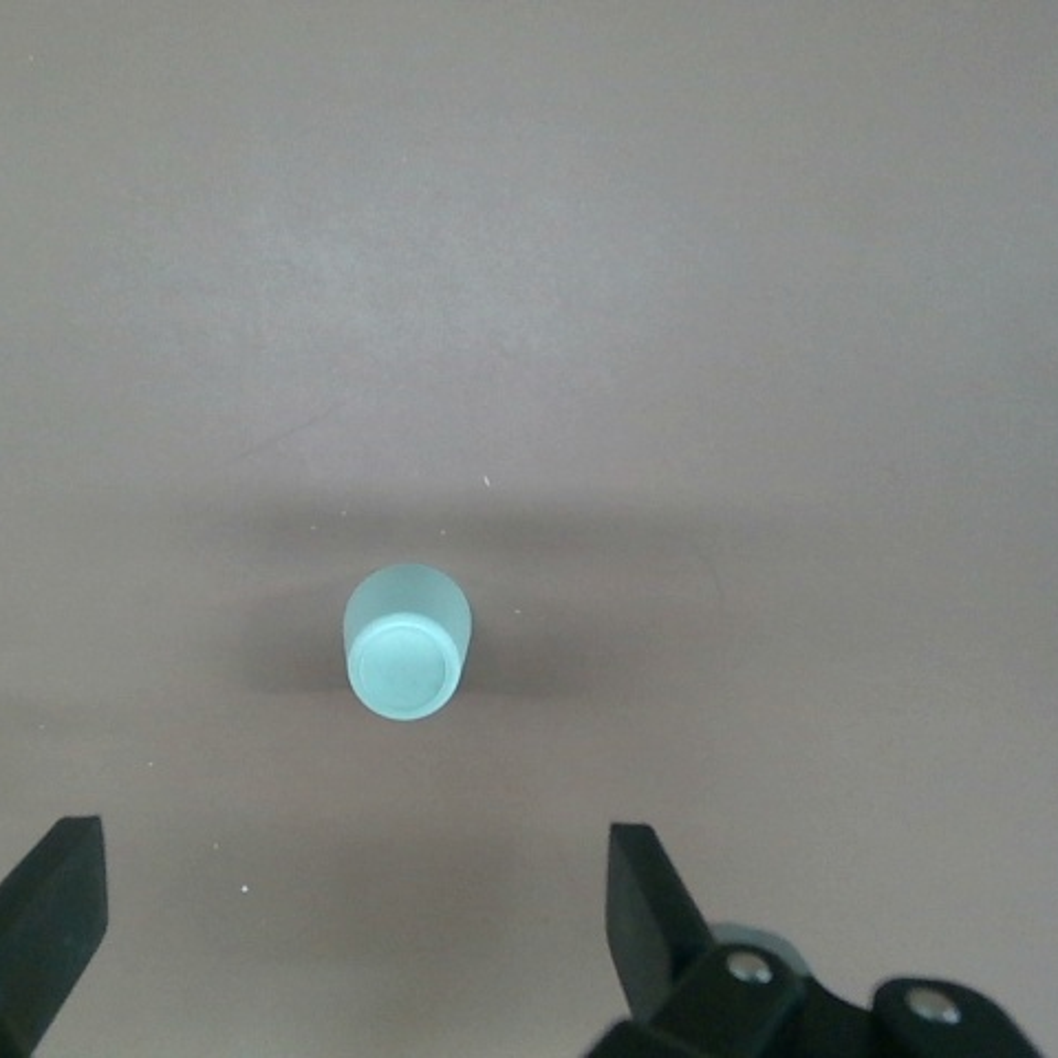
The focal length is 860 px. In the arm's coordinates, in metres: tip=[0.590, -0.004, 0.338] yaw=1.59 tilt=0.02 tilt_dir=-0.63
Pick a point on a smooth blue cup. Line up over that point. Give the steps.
Smooth blue cup: pixel (408, 616)
Where the gripper would land: (405, 556)
Gap right in the picture ≈ 0.003 m
Gap up in the picture ≈ -0.017 m
Picture right, in the arm's axes = (cos(yaw), sin(yaw)) = (cos(1.59), sin(1.59)) = (-0.019, 1.000)
Picture up, in the arm's axes = (-sin(yaw), cos(yaw)) = (-1.000, -0.019)
Move = gap right * picture right + gap up * picture up = 0.003 * (-0.019, 1.000) + (-0.017) * (-1.000, -0.019) = (0.017, 0.003) m
Target = tip + move = (0.590, -0.004) + (0.017, 0.003) = (0.607, -0.001) m
Distance to move = sqrt(0.017^2 + 0.003^2) = 0.017 m
Already lined up (within 0.02 m)? 0.017 < 0.02, so yes
